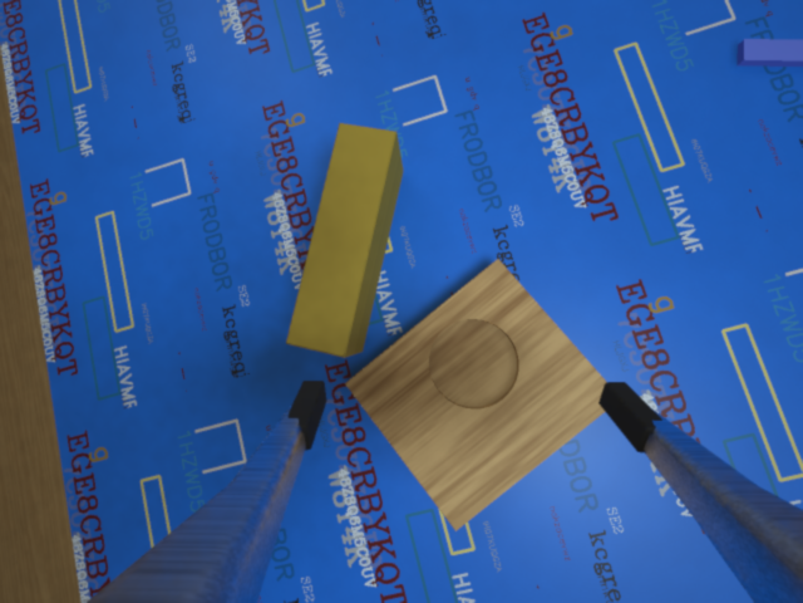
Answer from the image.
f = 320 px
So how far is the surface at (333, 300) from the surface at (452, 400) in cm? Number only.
8.1
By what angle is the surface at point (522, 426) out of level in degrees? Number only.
0
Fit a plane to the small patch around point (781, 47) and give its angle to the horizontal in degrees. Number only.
0
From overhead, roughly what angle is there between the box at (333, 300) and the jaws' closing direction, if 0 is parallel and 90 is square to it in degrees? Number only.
78
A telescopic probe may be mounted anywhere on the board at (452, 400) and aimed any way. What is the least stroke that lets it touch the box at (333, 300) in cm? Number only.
0.8
